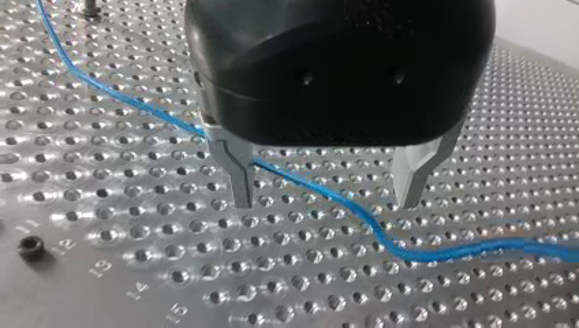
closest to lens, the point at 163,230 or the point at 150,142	point at 163,230
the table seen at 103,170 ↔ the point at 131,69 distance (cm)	11.3
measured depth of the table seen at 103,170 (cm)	22.7
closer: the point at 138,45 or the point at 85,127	point at 85,127
